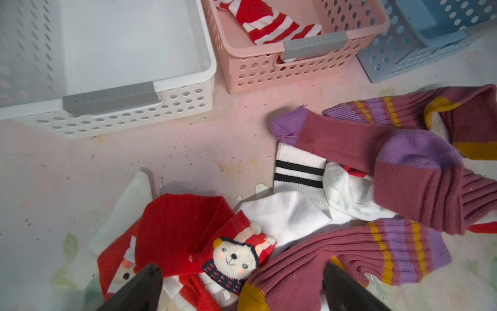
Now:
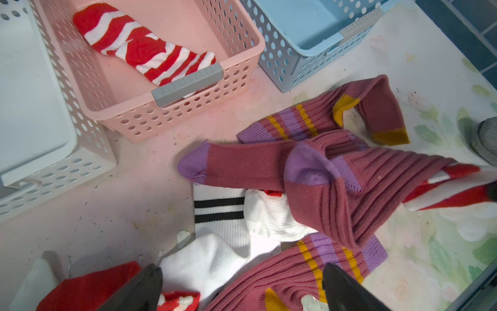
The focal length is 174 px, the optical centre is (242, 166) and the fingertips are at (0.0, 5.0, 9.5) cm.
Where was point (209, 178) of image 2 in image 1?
[300, 141]
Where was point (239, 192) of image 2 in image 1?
[319, 163]
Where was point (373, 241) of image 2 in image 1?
[440, 244]
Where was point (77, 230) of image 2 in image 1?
[171, 157]
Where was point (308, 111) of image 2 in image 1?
[396, 106]
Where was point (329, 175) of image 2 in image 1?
[444, 161]
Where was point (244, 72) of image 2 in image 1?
[352, 50]
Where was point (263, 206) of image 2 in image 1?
[347, 180]
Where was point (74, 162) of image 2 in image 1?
[195, 92]
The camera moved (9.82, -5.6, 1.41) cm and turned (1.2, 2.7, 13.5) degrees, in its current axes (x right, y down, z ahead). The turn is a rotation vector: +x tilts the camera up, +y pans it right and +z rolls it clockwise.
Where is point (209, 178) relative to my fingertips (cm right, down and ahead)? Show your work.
In image 1: (300, 141)
Lens distortion: small
Corrected for the turn = (300, 141) rotated by (-1.2, -2.7, -13.5) degrees = (284, 133)
Disparity in x = 284 - 209 = 75 px
Pixels from centre = 284 - 242 = 42 px
Depth = (focal length * move right - pixels from centre * move ahead) / disparity = (174 * 9.82 - 42 * 1.41) / 75 = (1708.68 - 59.22) / 75 = 1649.46 / 75 = 22.0 cm
Right of the camera ≈ -4.3 cm
Down from the camera ≈ 1.4 cm
From the fingertips = (right, down, depth) - fingertips = (-4.3, 1.4, 22.0) - (0.0, 5.0, 9.5) = (-4.3, -3.6, 12.5) cm
If I closed now, would that point be between the fingertips? no
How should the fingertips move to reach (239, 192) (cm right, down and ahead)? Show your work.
In image 1: (319, 163)
Lens distortion: small
Corrected for the turn = (319, 163) rotated by (-1.2, -2.7, -13.5) degrees = (307, 150)
Disparity in x = 307 - 239 = 68 px
Pixels from centre = 307 - 242 = 65 px
Depth = (focal length * move right - pixels from centre * move ahead) / disparity = (174 * 9.82 - 65 * 1.41) / 68 = (1708.68 - 91.65) / 68 = 1617.03 / 68 = 23.8 cm
Right of the camera ≈ -0.4 cm
Down from the camera ≈ 3.4 cm
From the fingertips = (right, down, depth) - fingertips = (-0.4, 3.4, 23.8) - (0.0, 5.0, 9.5) = (-0.4, -1.6, 14.3) cm
If I closed now, would that point be between the fingertips? no
